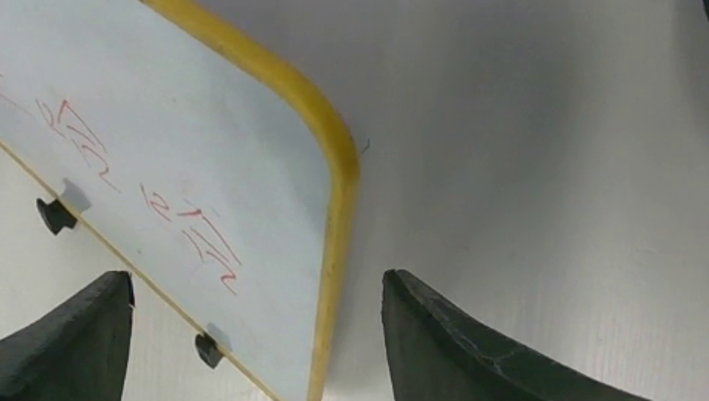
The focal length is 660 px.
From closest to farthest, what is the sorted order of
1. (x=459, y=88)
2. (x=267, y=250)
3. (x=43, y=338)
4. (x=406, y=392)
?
(x=43, y=338)
(x=406, y=392)
(x=267, y=250)
(x=459, y=88)

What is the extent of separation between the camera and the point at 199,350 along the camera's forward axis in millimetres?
404

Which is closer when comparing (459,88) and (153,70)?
(153,70)

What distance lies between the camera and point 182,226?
0.922 ft

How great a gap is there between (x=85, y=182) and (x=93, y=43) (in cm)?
15.9

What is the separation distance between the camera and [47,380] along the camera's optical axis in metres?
0.085

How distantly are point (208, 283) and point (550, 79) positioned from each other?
0.724ft

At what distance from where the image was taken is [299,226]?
0.200 meters

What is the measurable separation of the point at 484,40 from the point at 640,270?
0.500ft

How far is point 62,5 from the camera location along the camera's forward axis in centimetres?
20.7

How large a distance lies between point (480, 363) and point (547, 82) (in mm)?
317

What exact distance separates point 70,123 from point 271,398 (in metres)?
0.204

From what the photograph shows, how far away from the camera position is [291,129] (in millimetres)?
164

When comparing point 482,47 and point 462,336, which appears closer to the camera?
point 462,336

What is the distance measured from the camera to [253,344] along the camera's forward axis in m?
0.334

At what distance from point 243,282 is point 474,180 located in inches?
6.72

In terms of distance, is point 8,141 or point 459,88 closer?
point 459,88

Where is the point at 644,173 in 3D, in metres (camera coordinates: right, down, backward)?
(0.151, -0.014, -0.371)

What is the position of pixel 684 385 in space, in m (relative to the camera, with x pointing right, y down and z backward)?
(0.168, 0.095, -0.362)

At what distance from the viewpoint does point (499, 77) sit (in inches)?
15.39

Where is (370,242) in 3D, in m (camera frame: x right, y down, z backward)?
(0.008, 0.026, -0.406)

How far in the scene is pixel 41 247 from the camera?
1.552 ft

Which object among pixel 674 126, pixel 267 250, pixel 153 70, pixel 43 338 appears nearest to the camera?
pixel 43 338
